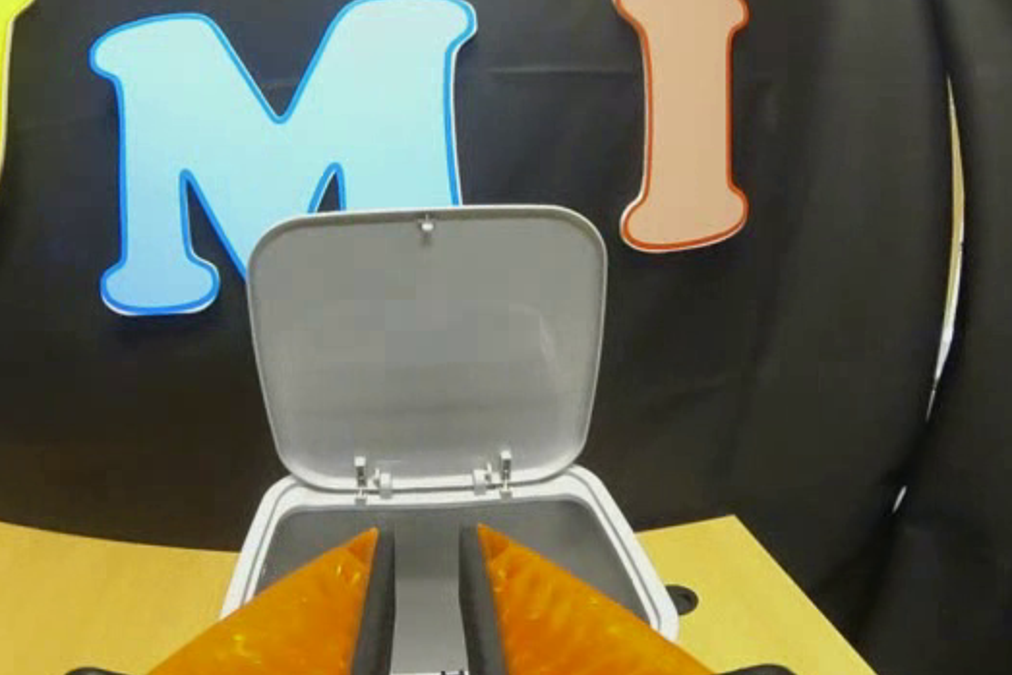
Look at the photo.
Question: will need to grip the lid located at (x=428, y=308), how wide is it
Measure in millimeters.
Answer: 189

